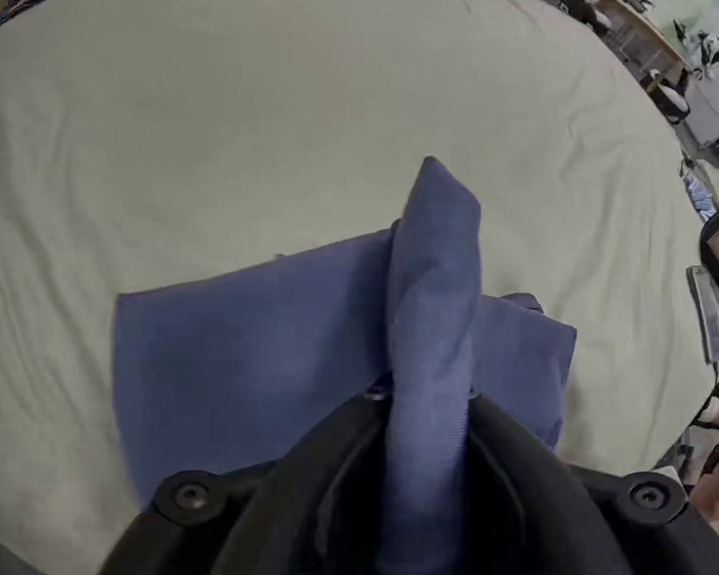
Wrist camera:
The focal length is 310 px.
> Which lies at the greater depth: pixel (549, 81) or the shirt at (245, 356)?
Pixel (549, 81).
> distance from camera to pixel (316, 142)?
21.8cm.
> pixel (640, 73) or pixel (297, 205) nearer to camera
Pixel (297, 205).
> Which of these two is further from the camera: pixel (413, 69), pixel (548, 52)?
Pixel (548, 52).
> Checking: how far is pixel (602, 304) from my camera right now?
22.8cm.
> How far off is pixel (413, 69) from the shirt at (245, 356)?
31.4cm.
